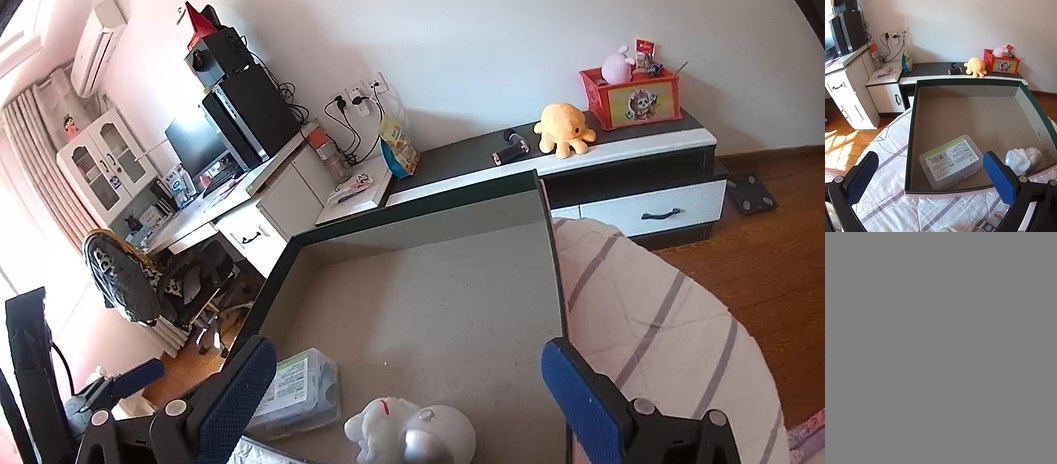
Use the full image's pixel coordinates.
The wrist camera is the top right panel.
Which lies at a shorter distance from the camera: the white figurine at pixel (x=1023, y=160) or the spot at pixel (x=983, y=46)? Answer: The white figurine at pixel (x=1023, y=160)
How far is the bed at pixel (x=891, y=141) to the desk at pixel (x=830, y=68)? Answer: About 85.6 centimeters
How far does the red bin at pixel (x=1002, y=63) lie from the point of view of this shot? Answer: About 99.9 centimeters
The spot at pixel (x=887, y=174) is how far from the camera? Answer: About 18.6 centimeters
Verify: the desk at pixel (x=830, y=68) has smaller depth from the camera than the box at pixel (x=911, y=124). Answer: Nope
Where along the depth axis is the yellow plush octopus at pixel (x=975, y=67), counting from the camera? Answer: About 95.4 centimeters
